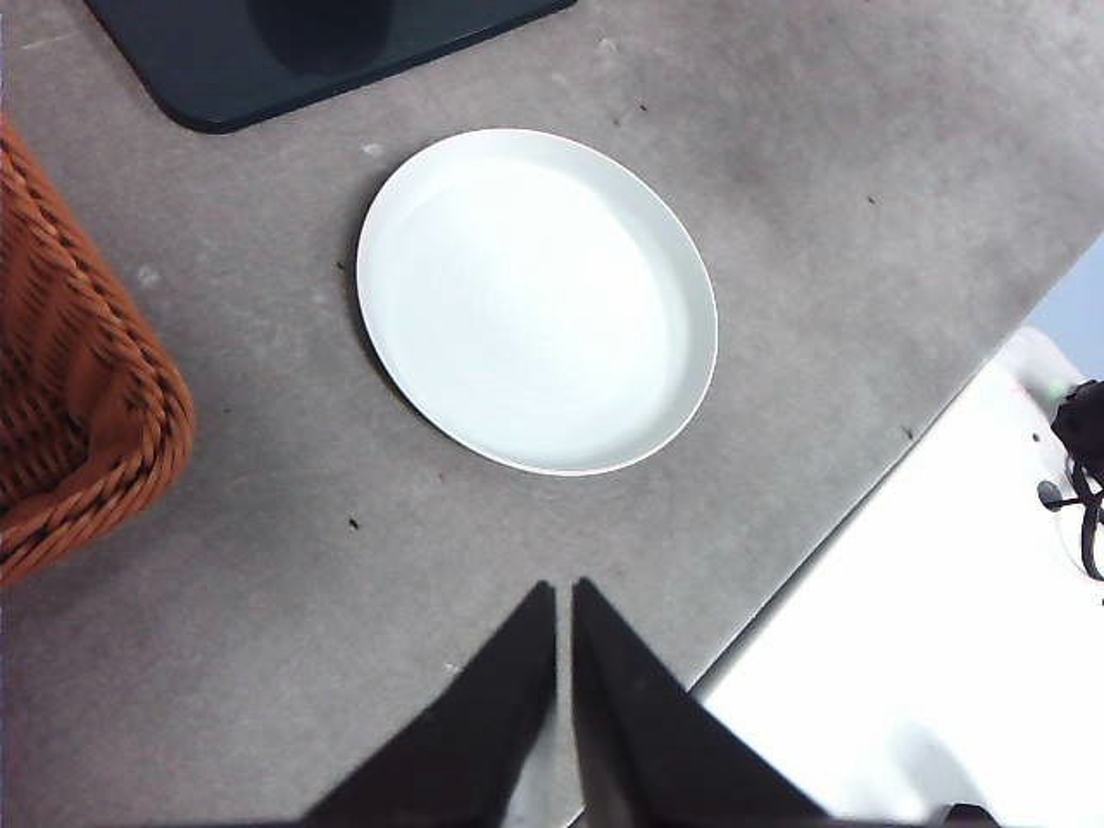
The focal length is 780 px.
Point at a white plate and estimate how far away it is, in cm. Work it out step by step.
Location: (539, 306)
Endpoints: (402, 166), (673, 437)
Span in pixels = sqrt((673 - 402)**2 + (437 - 166)**2) = 383 px
True span ~ 18.8 cm
Distance = focal length * true span / span in pixels = 780 * 18.8 / 383 = 38.3 cm
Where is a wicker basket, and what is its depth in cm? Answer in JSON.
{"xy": [97, 418], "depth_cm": 28.6}
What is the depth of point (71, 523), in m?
0.25
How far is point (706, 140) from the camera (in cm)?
48.5
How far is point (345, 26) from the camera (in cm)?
40.8
